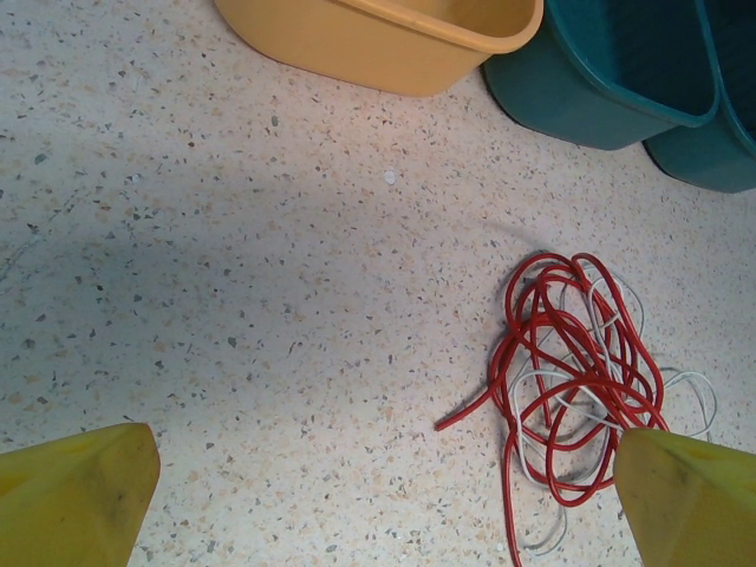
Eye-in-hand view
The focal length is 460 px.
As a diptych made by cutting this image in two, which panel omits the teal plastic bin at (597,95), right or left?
left
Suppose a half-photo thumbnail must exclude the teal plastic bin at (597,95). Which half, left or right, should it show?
left
